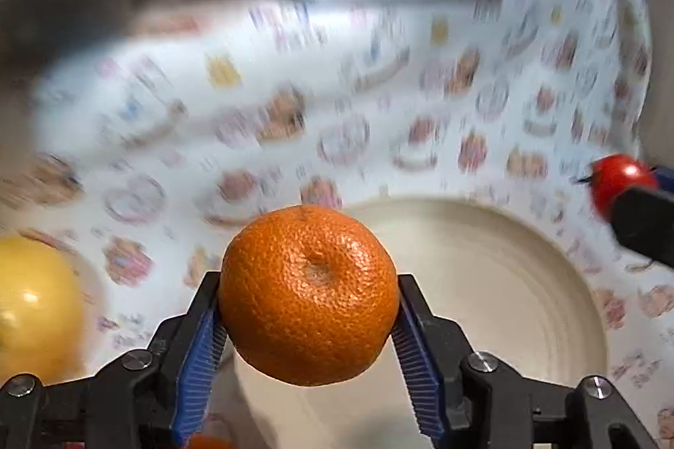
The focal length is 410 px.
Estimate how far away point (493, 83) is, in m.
0.28
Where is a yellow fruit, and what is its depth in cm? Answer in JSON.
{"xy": [14, 296], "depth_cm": 15.7}
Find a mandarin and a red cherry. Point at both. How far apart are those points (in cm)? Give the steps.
Mandarin: at (308, 290), depth ≈ 9.5 cm
Red cherry: at (614, 173), depth ≈ 9.6 cm
Offset across the image ≈ 9.6 cm
Depth offset = 9.6 − 9.5 = 0.1 cm
Straight-line distance = √(offset across the image² + depth offset²) = √(9.6² + 0.1²) = 9.6 cm
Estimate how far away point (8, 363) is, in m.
0.15
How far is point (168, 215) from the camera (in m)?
0.24
